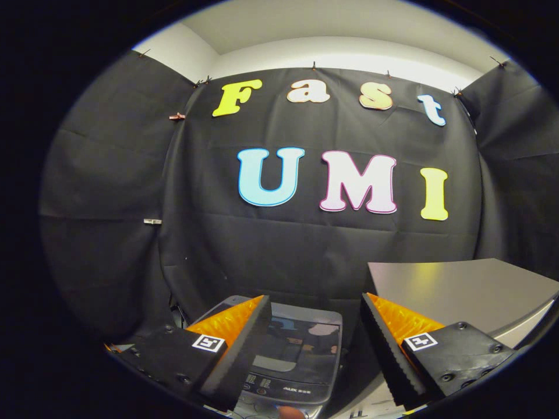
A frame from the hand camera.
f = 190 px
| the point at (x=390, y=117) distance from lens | 77.1 centimetres |
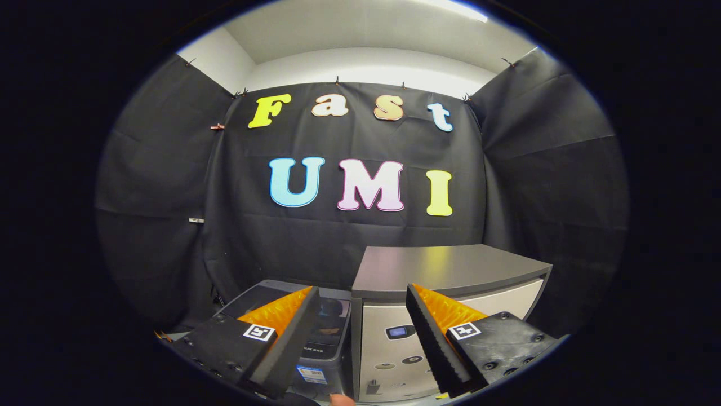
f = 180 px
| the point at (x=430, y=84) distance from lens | 105.2 centimetres |
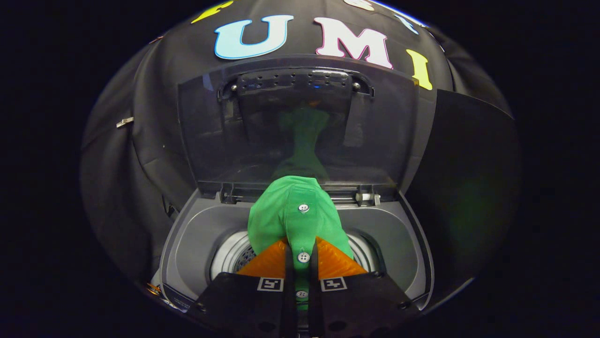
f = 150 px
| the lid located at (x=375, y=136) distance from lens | 19.2 centimetres |
